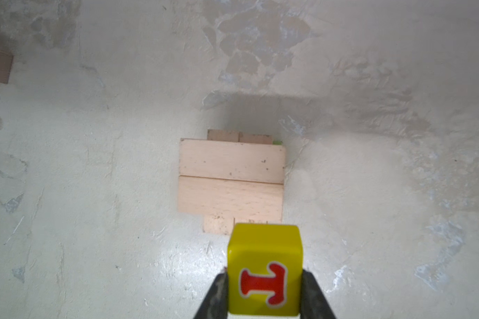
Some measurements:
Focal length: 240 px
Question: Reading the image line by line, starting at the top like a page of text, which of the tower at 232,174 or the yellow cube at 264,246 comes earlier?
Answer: the tower

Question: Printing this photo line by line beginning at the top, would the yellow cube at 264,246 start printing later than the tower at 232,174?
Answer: yes

